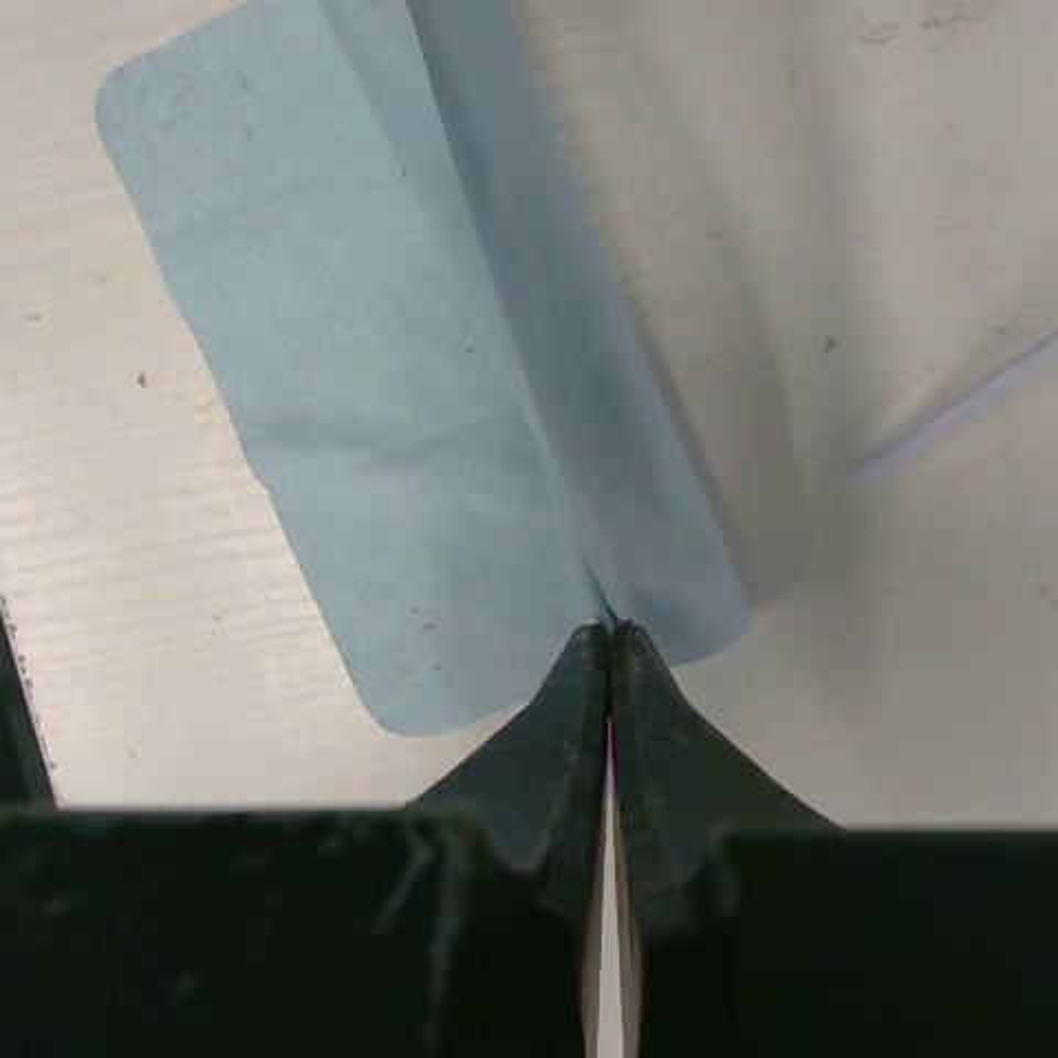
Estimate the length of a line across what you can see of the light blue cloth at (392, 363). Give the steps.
Actual size ≈ 7.8 cm
Endpoints: (237, 428), (610, 274)
Size in pixels = sqrt((610 - 237)^2 + (428 - 274)^2) = 404 px
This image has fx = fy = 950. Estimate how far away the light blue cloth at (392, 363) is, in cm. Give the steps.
Distance = focal length * actual size / size in pixels = 950 * 7.8 / 404 = 18.3 cm
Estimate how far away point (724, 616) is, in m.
0.187
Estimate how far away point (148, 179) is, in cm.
17.7
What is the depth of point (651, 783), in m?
0.084
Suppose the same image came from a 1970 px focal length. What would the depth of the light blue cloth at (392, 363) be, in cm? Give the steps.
Distance = focal length * actual size / size in pixels = 1970 * 7.8 / 404 = 38.0 cm
